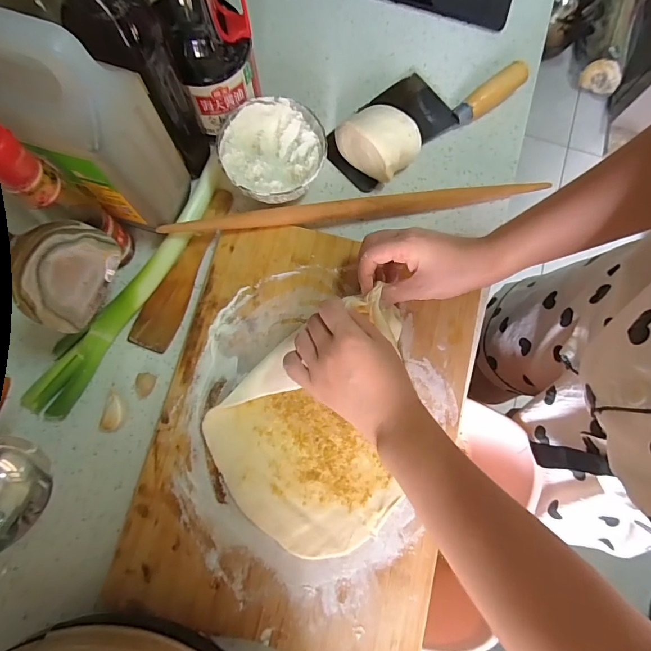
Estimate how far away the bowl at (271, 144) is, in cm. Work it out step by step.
Endpoints: (217, 150), (326, 150)
Real size ~ 12.6 cm
Apparent size = 326 - 217 = 109 px
Focal length ~ 390 px
Distance = focal length * real size / apparent size = 390 * 12.6 / 109 = 45.1 cm
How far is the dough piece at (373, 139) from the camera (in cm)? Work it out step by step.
Endpoints: (349, 164), (410, 117)
Real size ~ 8.9 cm
Apparent size = sqrt((410 - 349)**2 + (164 - 117)**2) = 77 px
Distance = focal length * real size / apparent size = 390 * 8.9 / 77 = 45.1 cm
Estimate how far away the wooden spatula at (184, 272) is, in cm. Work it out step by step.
Endpoints: (225, 189), (144, 348)
Real size ~ 20.3 cm
Apparent size = sqrt((225 - 144)**2 + (348 - 189)**2) = 178 px
Distance = focal length * real size / apparent size = 390 * 20.3 / 178 = 44.5 cm
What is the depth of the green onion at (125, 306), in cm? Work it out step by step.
Endpoints: (219, 173), (30, 411)
Real size ~ 33.6 cm
Apparent size = sqrt((219 - 30)**2 + (411 - 173)**2) = 304 px
Distance = focal length * real size / apparent size = 390 * 33.6 / 304 = 43.1 cm
